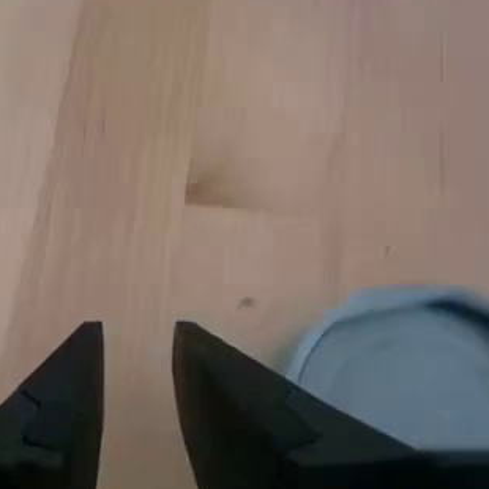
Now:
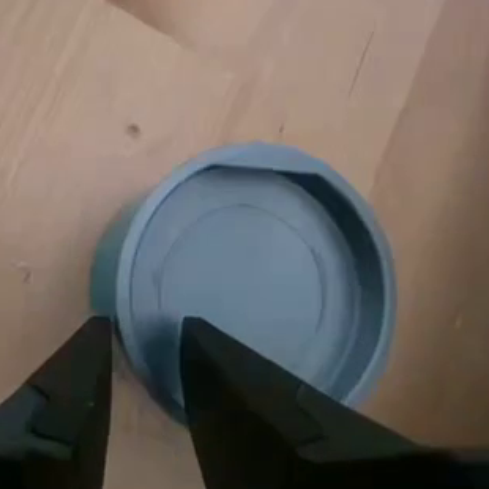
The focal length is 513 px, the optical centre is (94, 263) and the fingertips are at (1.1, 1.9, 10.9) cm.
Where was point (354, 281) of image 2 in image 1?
out of view
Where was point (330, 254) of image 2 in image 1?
out of view
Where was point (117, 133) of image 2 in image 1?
[234, 309]
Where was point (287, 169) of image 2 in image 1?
[418, 302]
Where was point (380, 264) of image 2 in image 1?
out of view
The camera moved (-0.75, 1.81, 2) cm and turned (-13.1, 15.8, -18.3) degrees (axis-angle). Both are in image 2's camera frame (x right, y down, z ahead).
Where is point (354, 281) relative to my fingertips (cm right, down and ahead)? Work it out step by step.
Same point in image 1: out of view, so can't triangulate
Depth by eye ~ 12.1 cm
Right of the camera = (x - centre x) * depth / focal length = (354 - 94) * 12.1 / 513 = 6.1 cm
Down from the camera = (y - centre y) * depth / focal length = (281 - 263) * 12.1 / 513 = 0.4 cm
From the fingertips = (right, down, depth) - fingertips = (6.1, 0.4, 12.1) - (1.1, 1.9, 10.9) = (5.0, -1.5, 1.2) cm
Would closing now pinch that exact spot? no
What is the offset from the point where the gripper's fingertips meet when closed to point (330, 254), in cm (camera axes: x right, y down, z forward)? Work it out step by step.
Same point in image 1: out of view, so can't triangulate
Depth by eye ~ 12.1 cm
Right of the camera = (x - centre x) * depth / focal length = (330 - 94) * 12.1 / 513 = 5.6 cm
Down from the camera = (y - centre y) * depth / focal length = (254 - 263) * 12.1 / 513 = -0.2 cm
From the fingertips = (right, down, depth) - fingertips = (5.6, -0.2, 12.1) - (1.1, 1.9, 10.9) = (4.5, -2.1, 1.2) cm
Would closing now pinch that exact spot? no
